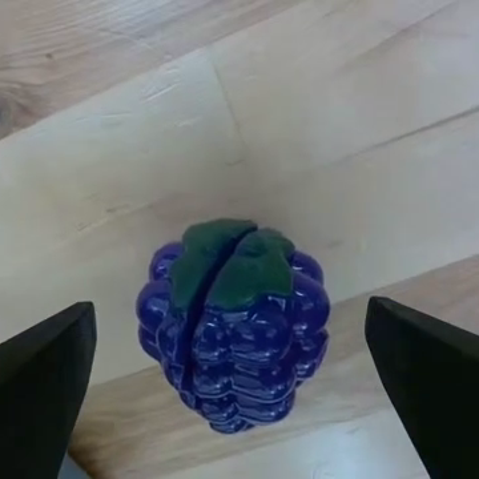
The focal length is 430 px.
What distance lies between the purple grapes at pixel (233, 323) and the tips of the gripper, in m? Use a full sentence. The gap between the jaw tips and the purple grapes at pixel (233, 323) is about 0.014 m.
